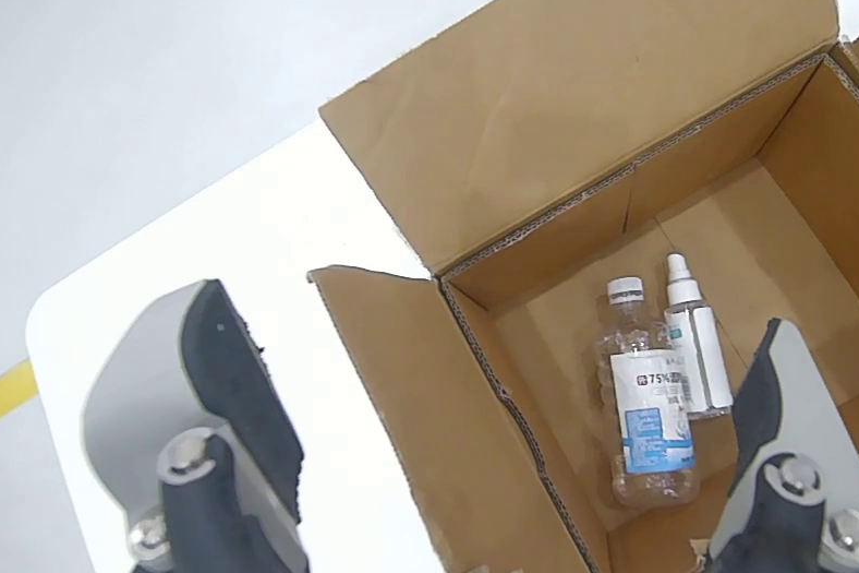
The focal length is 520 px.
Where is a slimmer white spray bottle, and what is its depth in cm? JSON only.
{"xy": [689, 315], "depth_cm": 42.9}
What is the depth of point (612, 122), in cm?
31.9
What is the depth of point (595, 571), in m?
0.301
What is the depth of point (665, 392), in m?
0.401
